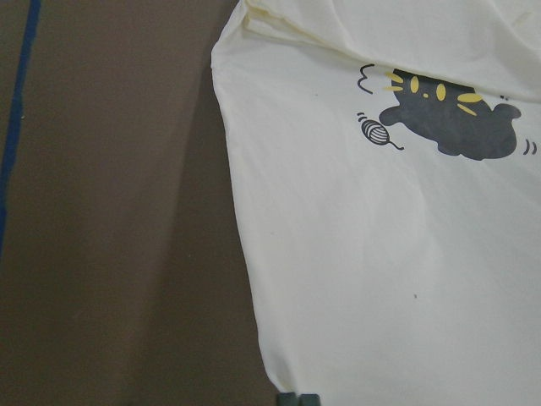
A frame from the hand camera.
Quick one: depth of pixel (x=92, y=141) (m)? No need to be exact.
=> 0.35
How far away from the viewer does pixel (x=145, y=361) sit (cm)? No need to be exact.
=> 32
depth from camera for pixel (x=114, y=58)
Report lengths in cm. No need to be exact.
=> 37
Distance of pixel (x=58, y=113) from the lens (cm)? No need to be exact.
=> 35
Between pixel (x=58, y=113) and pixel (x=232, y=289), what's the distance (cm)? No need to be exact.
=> 22
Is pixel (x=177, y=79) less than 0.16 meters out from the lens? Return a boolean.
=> False
